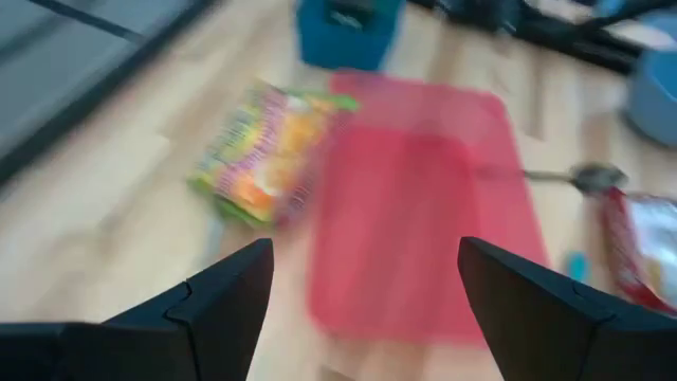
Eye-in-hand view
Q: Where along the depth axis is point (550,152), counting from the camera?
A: 42.7 centimetres.
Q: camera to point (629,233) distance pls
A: 33.5 centimetres.
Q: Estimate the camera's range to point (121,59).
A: 39.1 centimetres.
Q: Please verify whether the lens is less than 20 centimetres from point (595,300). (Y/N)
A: Y.
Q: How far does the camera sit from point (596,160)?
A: 43.1 centimetres.
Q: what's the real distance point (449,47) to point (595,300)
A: 52.9 centimetres.
